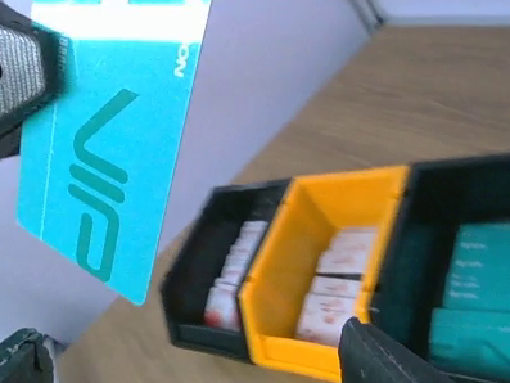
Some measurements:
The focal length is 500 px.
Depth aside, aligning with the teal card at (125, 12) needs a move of 1.6cm left and 5.6cm up.
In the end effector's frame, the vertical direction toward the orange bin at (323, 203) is down.
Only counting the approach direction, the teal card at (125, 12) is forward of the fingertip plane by 4.9cm.
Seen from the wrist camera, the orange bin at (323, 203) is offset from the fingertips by 12.9cm right.
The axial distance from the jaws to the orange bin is 37.2cm.
